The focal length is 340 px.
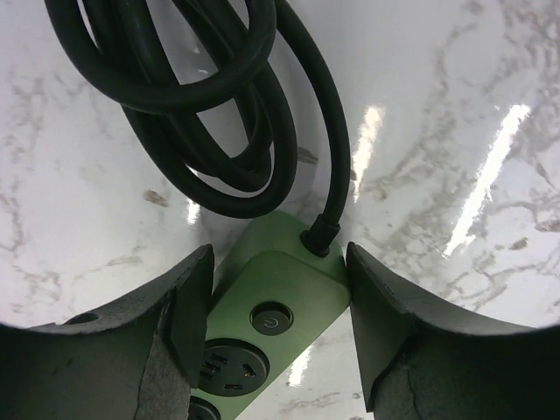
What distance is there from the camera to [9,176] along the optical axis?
0.136m

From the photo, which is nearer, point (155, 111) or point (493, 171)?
point (155, 111)

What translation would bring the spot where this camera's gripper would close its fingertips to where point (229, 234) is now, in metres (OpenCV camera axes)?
(-0.023, -0.009, 0.003)

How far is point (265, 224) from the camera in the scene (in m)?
0.136

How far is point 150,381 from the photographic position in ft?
0.239

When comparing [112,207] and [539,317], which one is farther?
[539,317]

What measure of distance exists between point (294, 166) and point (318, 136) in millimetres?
28

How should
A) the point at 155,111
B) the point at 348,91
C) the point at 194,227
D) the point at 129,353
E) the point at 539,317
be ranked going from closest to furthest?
the point at 129,353, the point at 155,111, the point at 348,91, the point at 194,227, the point at 539,317

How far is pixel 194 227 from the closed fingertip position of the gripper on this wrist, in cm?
3.9

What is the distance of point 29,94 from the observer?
122mm

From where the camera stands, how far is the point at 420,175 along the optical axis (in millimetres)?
141

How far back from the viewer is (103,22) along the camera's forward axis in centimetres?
8.7

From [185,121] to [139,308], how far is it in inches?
1.96

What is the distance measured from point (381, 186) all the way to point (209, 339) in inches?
3.75

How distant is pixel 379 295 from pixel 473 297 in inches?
4.23

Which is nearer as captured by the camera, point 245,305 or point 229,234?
point 245,305

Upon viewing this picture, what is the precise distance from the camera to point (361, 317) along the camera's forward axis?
4.59 inches

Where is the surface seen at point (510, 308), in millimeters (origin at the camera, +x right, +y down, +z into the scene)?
(118, 51, 178)

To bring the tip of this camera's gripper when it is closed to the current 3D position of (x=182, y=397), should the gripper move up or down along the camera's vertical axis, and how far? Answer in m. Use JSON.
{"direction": "down", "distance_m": 0.034}

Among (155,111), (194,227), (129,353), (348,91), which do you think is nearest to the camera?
(129,353)

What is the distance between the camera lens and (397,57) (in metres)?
0.119

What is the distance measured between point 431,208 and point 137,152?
4.88 inches

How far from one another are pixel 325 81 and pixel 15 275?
0.165 m

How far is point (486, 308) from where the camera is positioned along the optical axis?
0.583 ft

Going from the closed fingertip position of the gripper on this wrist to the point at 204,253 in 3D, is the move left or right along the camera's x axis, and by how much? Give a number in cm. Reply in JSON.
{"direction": "left", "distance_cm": 2.9}

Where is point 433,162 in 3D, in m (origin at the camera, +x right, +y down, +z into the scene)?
(0.060, -0.020, 0.138)

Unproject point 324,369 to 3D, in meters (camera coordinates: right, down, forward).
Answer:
(0.023, 0.091, 0.197)
